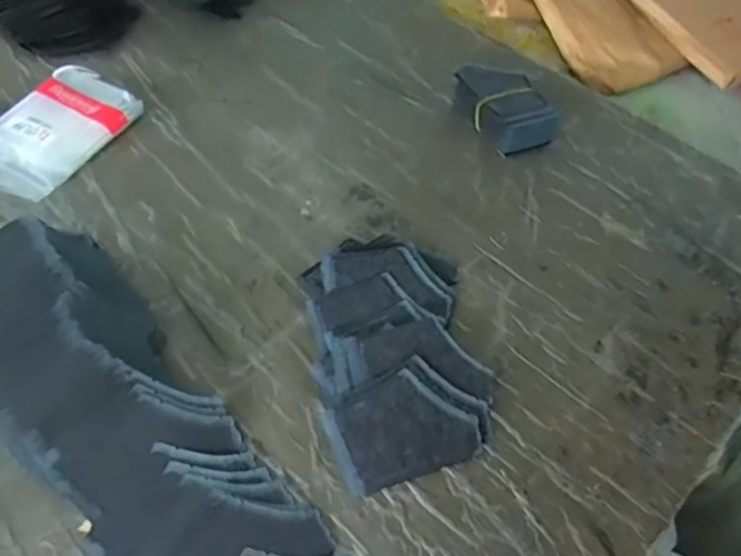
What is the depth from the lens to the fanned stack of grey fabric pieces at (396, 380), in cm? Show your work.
Edge pixels: (350, 240), (432, 473)
Real span parallel to the image plane ≈ 20.5 cm
Apparent span = sqrt((432 - 350)^2 + (473 - 240)^2) = 247 px
Focal length ≈ 600 px
Distance = focal length * real span / apparent span = 600 * 20.5 / 247 = 49.8 cm
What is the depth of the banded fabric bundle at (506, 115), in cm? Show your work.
Edge pixels: (466, 64), (539, 147)
Real span parallel to the image plane ≈ 12.2 cm
Apparent span = sqrt((539 - 466)^2 + (147 - 64)^2) = 111 px
Distance = focal length * real span / apparent span = 600 * 12.2 / 111 = 65.9 cm
